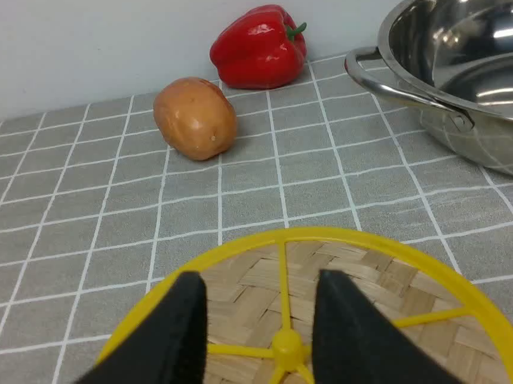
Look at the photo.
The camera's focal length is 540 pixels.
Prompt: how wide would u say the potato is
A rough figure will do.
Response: ~0.06 meters

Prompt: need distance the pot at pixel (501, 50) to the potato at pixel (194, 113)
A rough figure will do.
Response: ~0.27 meters

